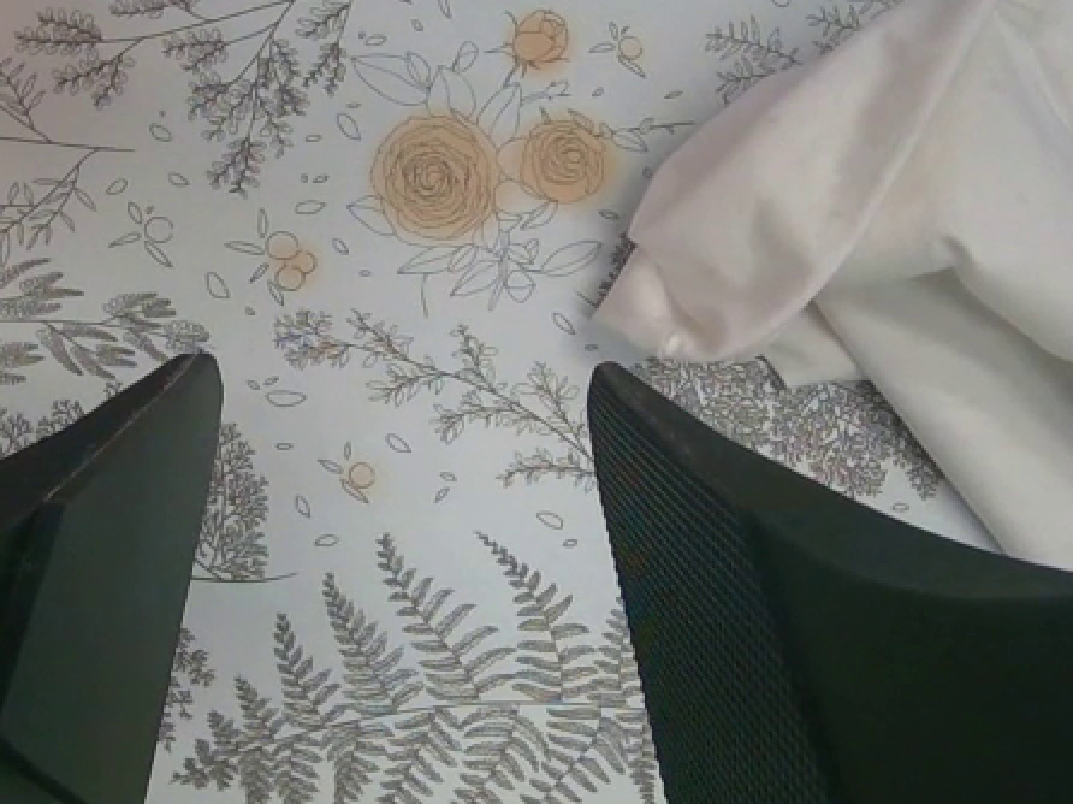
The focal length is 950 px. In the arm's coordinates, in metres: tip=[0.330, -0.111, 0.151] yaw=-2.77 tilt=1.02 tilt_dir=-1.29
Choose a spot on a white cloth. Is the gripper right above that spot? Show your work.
White cloth: pixel (944, 210)
Spot straight below the gripper: (337, 390)
Error right in the image ≈ 0.148 m
Error up in the image ≈ 0.044 m
Image right, in the arm's axes = (cos(yaw), sin(yaw)) = (cos(-2.77), sin(-2.77)) = (-0.932, -0.363)
Image up, in the arm's axes = (-sin(yaw), cos(yaw)) = (0.363, -0.932)
Move = error right × image right + error up × image up = 0.148 × (-0.932, -0.363) + 0.044 × (0.363, -0.932) = (-0.122, -0.095) m
New position = tip + move = (0.330, -0.111) + (-0.122, -0.095) = (0.208, -0.206) m
Length of the move = √((-0.122)² + (-0.095)²) = 0.155 m
Lined up (within 0.02 m)? 0.155 ≥ 0.02, so no
